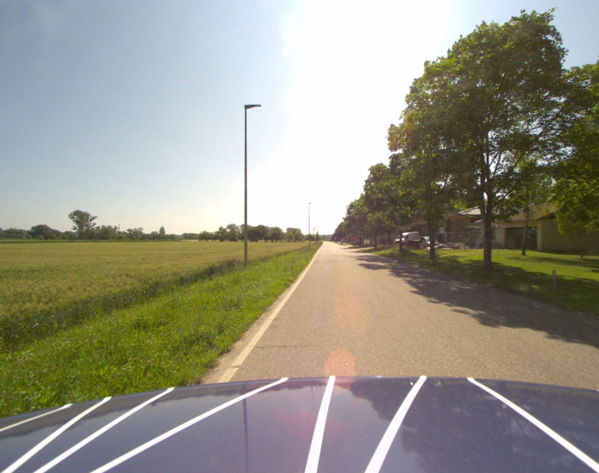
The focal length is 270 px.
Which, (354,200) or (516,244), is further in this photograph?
(354,200)

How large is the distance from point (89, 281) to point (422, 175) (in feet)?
39.3

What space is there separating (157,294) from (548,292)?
38.1ft

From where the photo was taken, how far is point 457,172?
9.28 m

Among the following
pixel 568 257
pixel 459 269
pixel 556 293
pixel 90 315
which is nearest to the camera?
pixel 90 315

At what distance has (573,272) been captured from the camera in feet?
36.6

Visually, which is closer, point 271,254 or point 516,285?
point 516,285

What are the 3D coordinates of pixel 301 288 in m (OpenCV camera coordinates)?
(0.13, 1.85, 9.61)

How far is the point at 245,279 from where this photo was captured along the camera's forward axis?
10.9m

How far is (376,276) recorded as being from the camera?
11679 mm

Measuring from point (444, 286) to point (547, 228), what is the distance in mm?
24232

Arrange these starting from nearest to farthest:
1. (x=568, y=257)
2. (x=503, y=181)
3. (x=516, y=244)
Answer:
1. (x=503, y=181)
2. (x=568, y=257)
3. (x=516, y=244)

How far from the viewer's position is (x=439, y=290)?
825cm

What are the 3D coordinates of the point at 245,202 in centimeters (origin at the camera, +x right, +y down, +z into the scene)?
(-248, -160, 1333)

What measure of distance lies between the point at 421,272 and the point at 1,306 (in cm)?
1433

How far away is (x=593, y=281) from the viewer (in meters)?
8.90

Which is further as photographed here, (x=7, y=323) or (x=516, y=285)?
(x=516, y=285)

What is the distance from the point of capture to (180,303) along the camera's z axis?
6.68 m

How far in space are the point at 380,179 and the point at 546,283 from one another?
38.5ft

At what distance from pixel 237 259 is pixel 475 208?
13225 mm

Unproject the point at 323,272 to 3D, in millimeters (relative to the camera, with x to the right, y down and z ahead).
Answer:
(1351, 1878, 14056)

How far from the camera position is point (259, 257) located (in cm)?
1837

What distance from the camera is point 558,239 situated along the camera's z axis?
23.4 m
